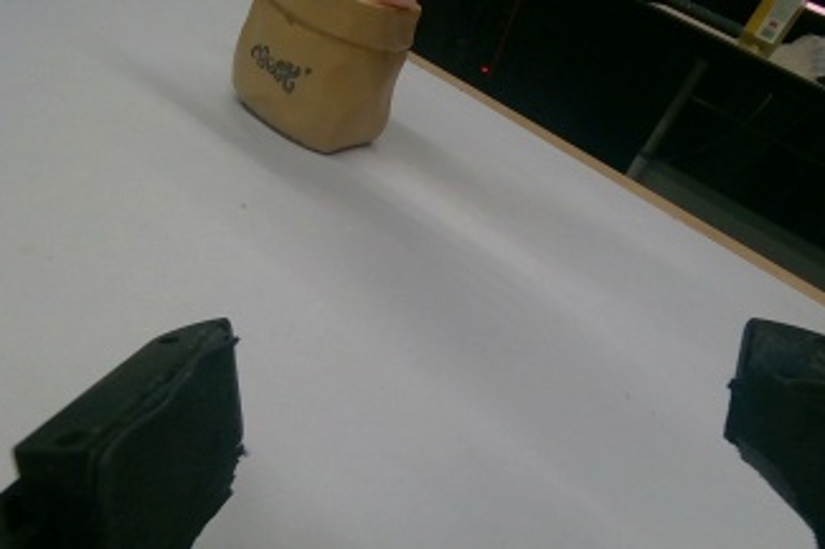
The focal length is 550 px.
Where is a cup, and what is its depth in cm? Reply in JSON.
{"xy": [321, 69], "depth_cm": 26.1}
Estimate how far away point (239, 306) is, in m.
0.185
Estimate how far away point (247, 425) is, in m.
0.150
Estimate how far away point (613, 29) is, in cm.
156.0
